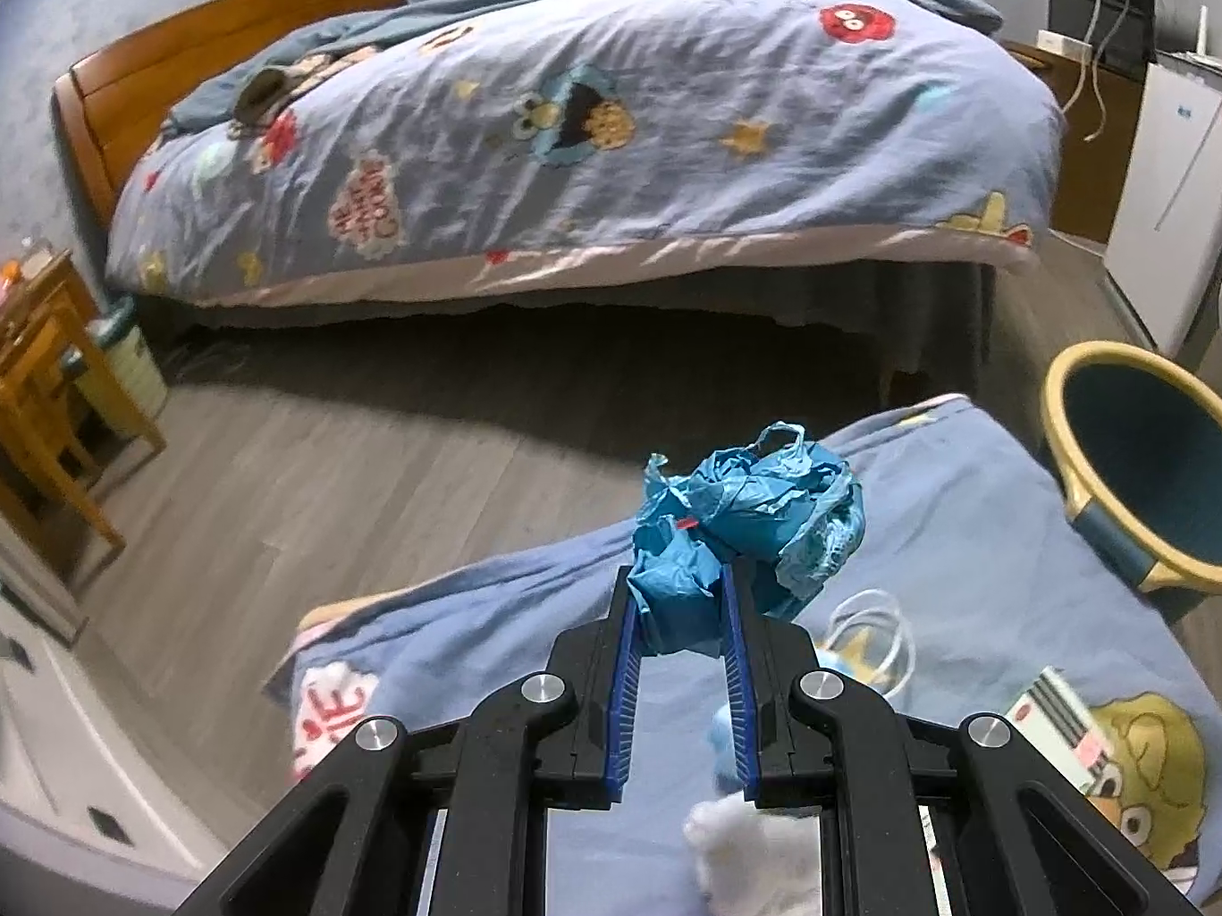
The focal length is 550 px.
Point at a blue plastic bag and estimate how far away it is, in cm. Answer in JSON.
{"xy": [786, 508], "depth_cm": 12.0}
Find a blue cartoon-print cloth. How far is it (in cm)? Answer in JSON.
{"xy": [999, 589], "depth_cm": 28.3}
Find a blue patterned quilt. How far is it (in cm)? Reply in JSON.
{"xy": [762, 117], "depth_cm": 45.2}
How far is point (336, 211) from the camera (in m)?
0.632
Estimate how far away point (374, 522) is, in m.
0.641
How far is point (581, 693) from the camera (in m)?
0.076
